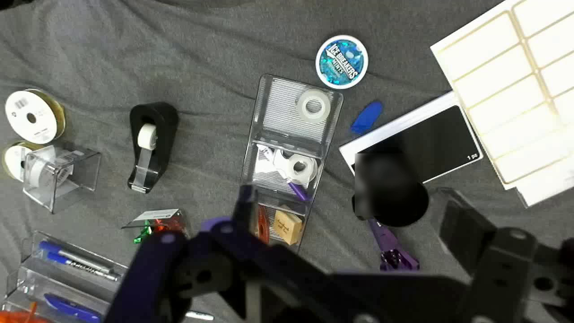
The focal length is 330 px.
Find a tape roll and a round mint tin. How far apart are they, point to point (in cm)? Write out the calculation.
Tape roll: pixel (301, 107), depth ~ 54.4 cm
Round mint tin: pixel (341, 61), depth ~ 50.6 cm
Gap in the image plane ~ 8.7 cm
Depth gap = 54.4 - 50.6 = 3.8 cm
Straight-line distance = sqrt(gap in the image plane**2 + depth gap**2) = sqrt(8.7**2 + 3.8**2) = 9.5 cm
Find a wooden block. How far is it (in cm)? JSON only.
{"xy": [287, 226], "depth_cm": 59.4}
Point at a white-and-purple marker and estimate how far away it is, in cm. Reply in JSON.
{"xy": [297, 190], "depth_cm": 59.7}
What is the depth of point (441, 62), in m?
0.499
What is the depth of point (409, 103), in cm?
52.8
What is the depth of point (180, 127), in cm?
59.1
